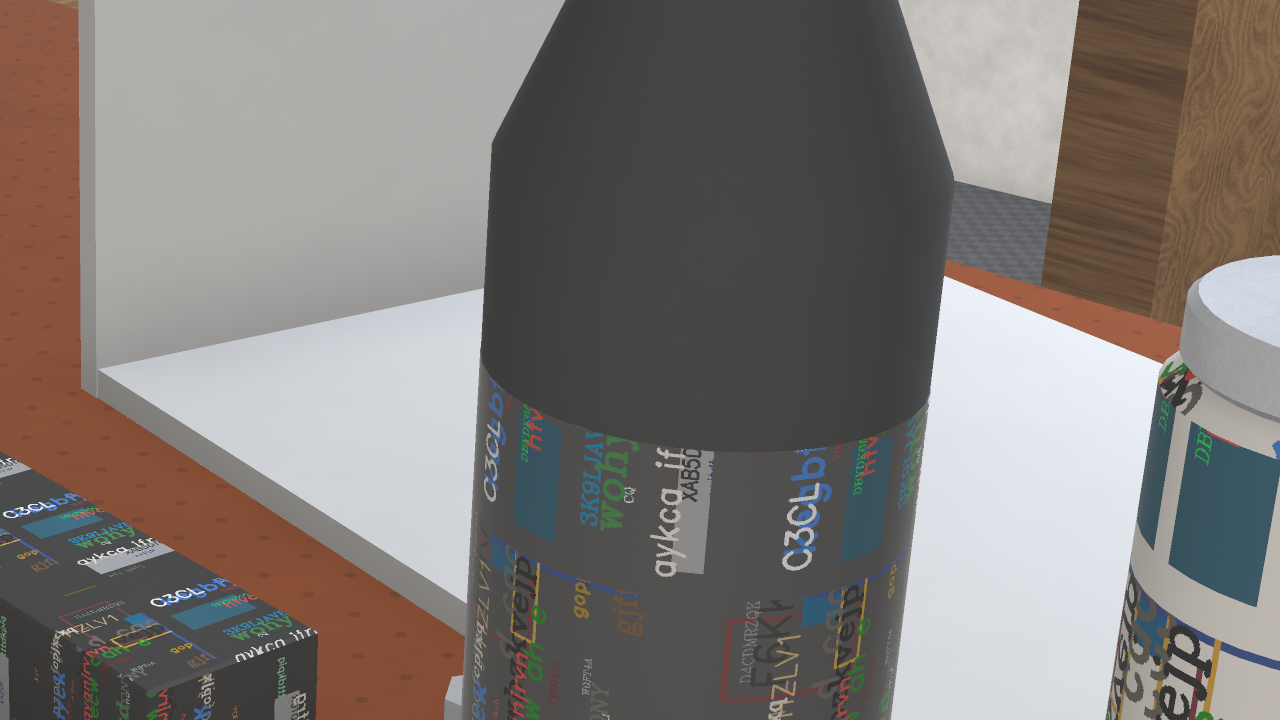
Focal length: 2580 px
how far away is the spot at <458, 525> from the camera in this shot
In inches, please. 27.6
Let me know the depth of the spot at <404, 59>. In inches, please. 32.5
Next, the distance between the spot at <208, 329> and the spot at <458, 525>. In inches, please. 5.8
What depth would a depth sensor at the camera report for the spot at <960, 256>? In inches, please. 132.8
